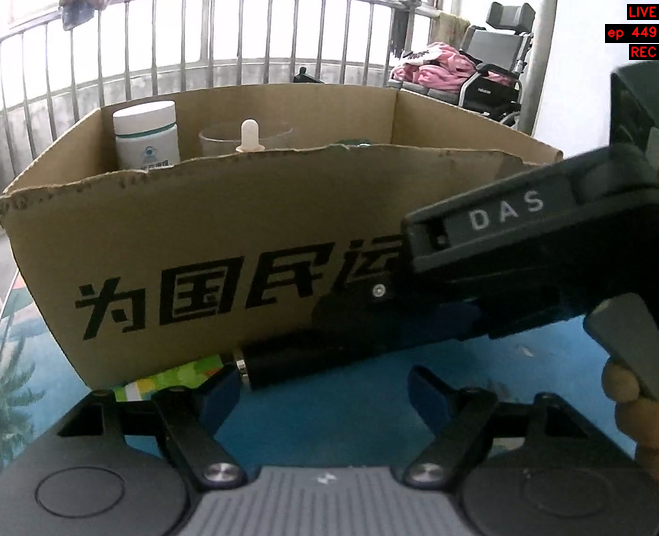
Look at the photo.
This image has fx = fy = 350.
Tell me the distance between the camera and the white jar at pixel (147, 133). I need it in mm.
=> 227
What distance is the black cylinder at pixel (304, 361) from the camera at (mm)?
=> 169
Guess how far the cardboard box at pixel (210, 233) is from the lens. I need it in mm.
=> 126
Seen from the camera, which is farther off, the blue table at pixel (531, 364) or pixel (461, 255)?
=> blue table at pixel (531, 364)
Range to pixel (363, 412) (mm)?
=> 163
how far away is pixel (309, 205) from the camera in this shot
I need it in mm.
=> 135
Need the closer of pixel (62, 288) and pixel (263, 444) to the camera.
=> pixel (62, 288)
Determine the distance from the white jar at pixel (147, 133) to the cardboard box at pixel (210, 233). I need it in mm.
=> 166
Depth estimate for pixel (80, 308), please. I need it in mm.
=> 120
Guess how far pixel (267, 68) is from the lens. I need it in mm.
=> 1690
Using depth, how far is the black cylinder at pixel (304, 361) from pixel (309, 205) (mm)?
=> 79
